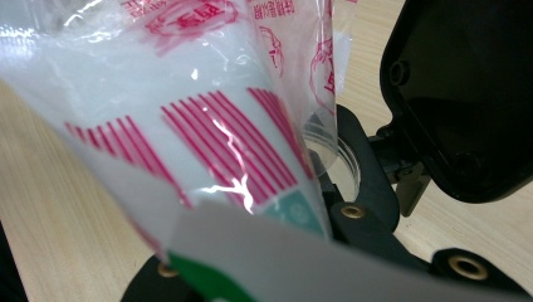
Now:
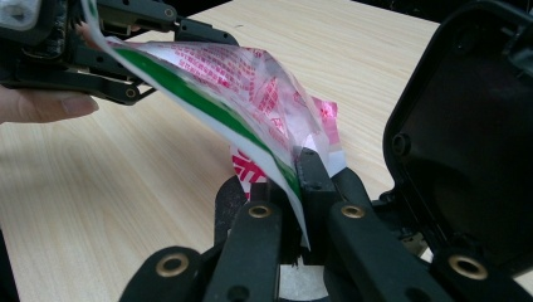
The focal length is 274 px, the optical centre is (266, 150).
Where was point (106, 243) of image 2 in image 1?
[98, 205]
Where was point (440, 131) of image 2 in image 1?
[443, 46]
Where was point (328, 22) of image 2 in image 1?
out of view
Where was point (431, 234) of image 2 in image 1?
[432, 161]
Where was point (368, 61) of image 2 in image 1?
[366, 16]
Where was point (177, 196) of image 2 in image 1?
hidden
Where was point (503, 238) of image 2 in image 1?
[511, 147]
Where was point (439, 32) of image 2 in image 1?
out of view
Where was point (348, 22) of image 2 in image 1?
out of view
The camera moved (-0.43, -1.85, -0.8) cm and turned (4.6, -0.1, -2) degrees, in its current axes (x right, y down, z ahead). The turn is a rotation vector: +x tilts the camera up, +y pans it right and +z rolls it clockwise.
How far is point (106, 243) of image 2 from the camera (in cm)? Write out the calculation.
Same point in image 1: (98, 205)
Lens distortion: small
Without the rotation = (98, 205) rotated by (-4.6, 0.1, 2) degrees = (93, 222)
Parallax in y = 222 − 243 = -21 px
Pixels from centre = 222 − 150 = 72 px
Depth = (focal length × move down − pixels from centre × move ahead) / parallax = (274 × (-1.85) − 72 × (-0.8)) / (-21) = (-506.9 − (-57.6)) / (-21) = -449.3 / (-21) = 21.4 cm
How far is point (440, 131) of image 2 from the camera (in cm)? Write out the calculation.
Same point in image 1: (443, 46)
Lens distortion: small
Without the rotation = (443, 46) rotated by (-4.6, 0.1, 2) degrees = (442, 76)
Parallax in y = 76 − 131 = -55 px
Pixels from centre = 76 − 150 = -74 px
Depth = (focal length × move down − pixels from centre × move ahead) / parallax = (274 × (-1.85) − (-74) × (-0.8)) / (-55) = (-506.9 − 59.2) / (-55) = -566.1 / (-55) = 10.3 cm
